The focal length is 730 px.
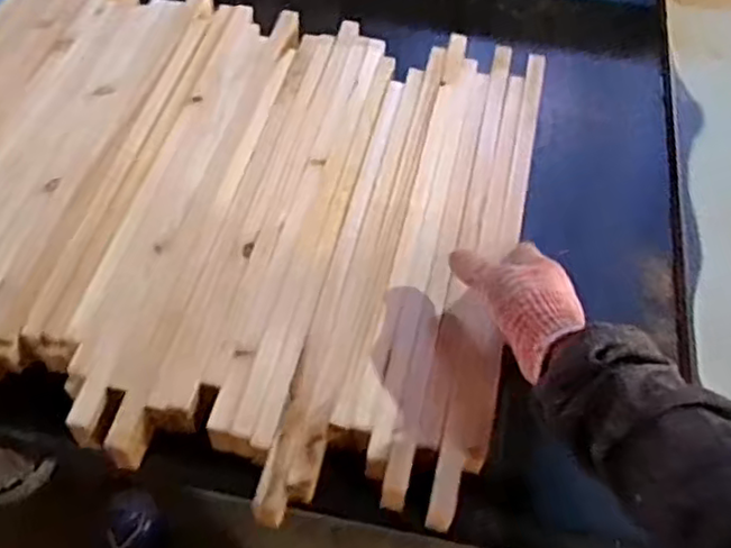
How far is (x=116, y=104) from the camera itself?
77.0 centimetres

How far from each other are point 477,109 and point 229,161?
0.893 feet

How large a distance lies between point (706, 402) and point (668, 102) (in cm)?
51.7

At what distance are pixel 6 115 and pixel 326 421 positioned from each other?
473 mm

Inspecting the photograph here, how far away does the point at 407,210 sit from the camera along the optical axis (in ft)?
2.302

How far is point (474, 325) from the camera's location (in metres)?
0.630

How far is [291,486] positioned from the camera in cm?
55.6

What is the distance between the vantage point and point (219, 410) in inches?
22.90

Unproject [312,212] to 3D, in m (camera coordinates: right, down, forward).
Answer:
(-0.050, -0.058, 0.694)

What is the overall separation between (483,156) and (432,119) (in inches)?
2.83

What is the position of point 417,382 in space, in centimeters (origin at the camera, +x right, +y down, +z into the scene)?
(4.3, 9.0, 60.4)

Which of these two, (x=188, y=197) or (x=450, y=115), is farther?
(x=450, y=115)

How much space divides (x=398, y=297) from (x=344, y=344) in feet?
0.218

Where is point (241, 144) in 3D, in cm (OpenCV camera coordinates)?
(-12.5, -13.1, 73.6)

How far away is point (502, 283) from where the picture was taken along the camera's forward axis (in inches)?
22.37

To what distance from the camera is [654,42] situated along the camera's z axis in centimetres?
91.5

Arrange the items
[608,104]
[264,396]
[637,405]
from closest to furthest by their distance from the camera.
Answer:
[637,405], [264,396], [608,104]

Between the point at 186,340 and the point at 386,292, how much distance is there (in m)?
0.177

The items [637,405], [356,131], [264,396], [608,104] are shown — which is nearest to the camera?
[637,405]

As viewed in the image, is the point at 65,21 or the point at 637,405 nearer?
the point at 637,405

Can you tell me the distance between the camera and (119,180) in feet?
2.332

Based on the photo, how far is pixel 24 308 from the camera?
628 millimetres

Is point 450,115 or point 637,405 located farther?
point 450,115
